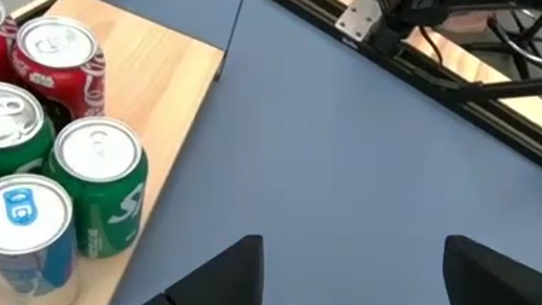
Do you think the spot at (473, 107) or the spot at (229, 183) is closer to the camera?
the spot at (229, 183)

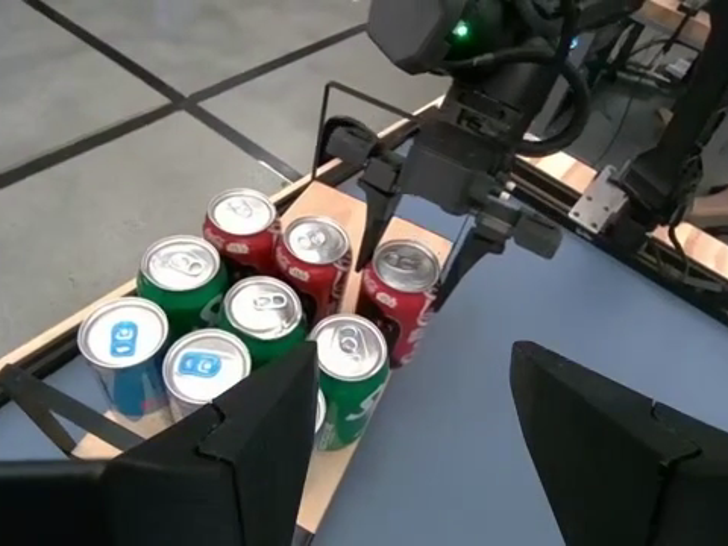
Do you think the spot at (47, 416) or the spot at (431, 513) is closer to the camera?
the spot at (47, 416)

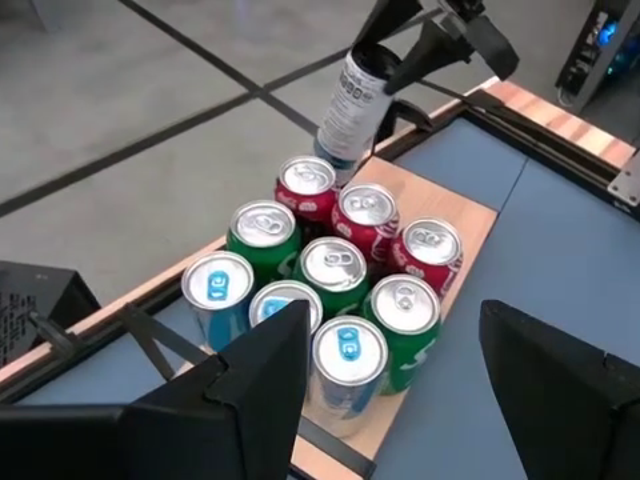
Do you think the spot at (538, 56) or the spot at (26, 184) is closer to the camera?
the spot at (26, 184)

